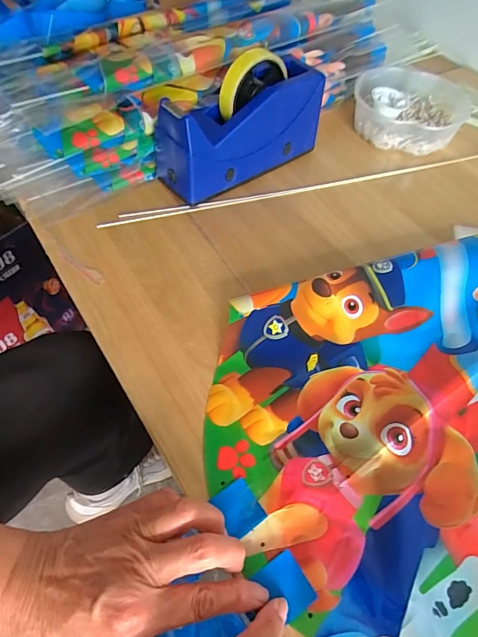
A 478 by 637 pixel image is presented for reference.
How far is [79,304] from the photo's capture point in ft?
1.286

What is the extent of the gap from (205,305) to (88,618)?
0.252 metres

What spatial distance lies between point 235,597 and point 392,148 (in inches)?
21.71

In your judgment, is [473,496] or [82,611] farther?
[473,496]

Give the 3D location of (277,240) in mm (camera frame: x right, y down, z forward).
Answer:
(42, -83, 451)

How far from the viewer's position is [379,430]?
0.325 m

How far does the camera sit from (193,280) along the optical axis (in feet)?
1.363

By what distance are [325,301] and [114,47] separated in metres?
0.455

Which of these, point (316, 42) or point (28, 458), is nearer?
point (28, 458)

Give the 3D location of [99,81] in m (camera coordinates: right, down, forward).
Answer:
(-0.141, -0.239, 0.433)

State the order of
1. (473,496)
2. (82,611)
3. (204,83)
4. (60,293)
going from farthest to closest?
(60,293) → (204,83) → (473,496) → (82,611)

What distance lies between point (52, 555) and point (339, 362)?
257mm

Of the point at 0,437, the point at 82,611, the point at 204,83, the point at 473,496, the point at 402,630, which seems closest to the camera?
the point at 82,611

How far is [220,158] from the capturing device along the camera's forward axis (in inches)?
17.81

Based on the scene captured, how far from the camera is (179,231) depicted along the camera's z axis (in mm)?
457

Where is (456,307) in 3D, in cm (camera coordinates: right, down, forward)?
(21.5, -1.0, 40.4)

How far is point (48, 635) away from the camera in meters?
0.221

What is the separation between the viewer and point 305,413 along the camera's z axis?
33.4 cm

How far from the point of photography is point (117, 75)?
439 mm

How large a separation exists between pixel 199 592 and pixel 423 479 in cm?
18.0

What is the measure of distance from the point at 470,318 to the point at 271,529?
10.99 inches

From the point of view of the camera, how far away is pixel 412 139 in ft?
1.815

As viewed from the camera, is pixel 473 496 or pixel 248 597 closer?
pixel 248 597
